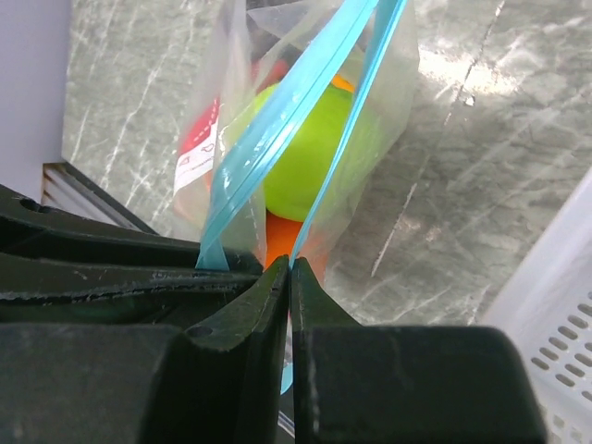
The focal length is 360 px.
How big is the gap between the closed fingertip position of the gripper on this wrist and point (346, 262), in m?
0.17

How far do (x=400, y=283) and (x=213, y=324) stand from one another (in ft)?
0.76

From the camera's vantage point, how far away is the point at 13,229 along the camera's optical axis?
10.8 centimetres

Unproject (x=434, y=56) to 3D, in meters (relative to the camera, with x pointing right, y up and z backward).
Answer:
(0.090, 0.112, -0.247)

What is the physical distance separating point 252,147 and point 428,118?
0.596 ft

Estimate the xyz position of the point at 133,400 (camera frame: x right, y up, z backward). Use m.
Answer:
(-0.014, -0.015, -0.030)

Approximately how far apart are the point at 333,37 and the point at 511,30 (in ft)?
0.59

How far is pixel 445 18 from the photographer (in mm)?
240

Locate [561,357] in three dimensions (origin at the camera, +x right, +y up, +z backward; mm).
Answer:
(166, -88, -231)

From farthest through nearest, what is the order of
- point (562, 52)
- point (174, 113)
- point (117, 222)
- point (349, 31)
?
point (117, 222) > point (174, 113) > point (562, 52) > point (349, 31)

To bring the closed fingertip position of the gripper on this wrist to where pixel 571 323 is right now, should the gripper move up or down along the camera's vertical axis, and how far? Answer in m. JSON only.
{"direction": "down", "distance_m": 0.046}

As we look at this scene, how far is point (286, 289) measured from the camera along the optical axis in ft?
0.37

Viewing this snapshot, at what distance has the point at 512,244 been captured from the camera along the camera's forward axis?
9.47 inches

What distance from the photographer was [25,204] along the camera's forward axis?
4.62 inches

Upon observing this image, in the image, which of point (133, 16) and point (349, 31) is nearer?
point (349, 31)

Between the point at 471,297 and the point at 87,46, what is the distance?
1.739ft

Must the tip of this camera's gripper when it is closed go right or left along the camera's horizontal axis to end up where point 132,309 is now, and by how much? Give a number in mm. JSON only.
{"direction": "left", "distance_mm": 46}

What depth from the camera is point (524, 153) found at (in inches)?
9.00

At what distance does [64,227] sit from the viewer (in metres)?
0.12

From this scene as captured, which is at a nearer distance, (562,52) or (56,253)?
(56,253)

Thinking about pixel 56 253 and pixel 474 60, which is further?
pixel 474 60

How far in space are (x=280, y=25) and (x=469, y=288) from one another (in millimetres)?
250

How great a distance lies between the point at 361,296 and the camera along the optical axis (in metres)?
0.31

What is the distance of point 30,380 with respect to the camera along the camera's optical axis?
3.1 centimetres

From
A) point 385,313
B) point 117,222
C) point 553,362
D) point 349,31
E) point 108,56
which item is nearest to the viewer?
point 349,31

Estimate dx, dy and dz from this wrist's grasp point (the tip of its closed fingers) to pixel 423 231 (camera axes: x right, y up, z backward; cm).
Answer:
(9.5, 1.0, -12.2)

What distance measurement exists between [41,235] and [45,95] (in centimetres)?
53.0
